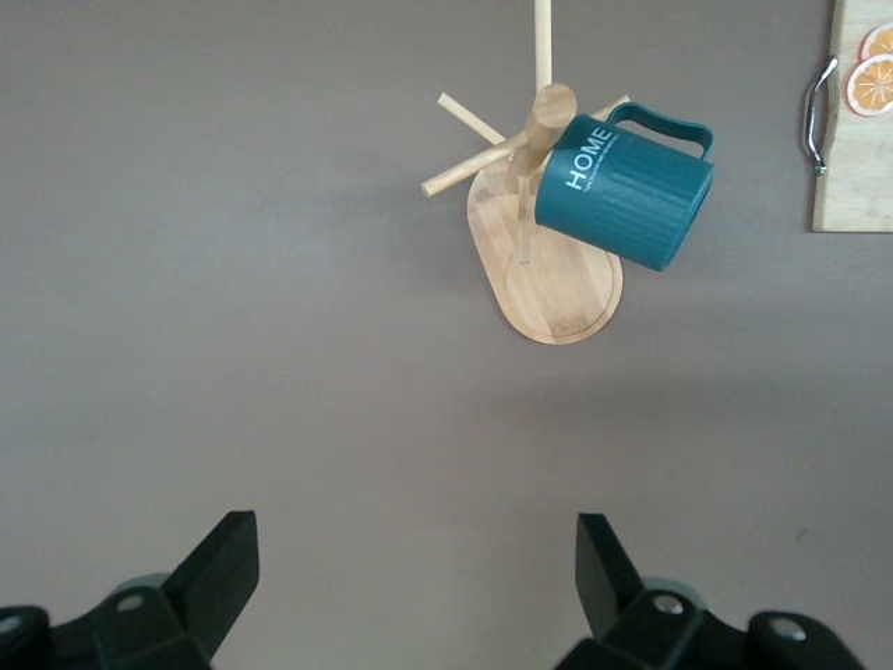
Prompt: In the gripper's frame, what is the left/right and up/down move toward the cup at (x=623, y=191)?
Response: Right by 11.9 cm / up by 14.1 cm

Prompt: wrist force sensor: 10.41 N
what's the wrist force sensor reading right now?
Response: 10.41 N

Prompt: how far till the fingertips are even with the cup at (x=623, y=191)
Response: Approximately 19.2 cm

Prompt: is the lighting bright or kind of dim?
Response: a bit dim, with soft shadows

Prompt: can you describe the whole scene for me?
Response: the camera looks down at a plain grey surface that's mostly empty. near the top there's a light wooden stand with several pegs and a blue-green mug on it, and in the upper right corner there's a pale wooden board with a metal handle and orange slices on it. two black gripper fingers poke in from the bottom corners.

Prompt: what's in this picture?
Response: a teal mug hangs on a wooden mug rack on a grey surface, with part of a wooden board at the right edge and two black gripper fingers at the bottom.

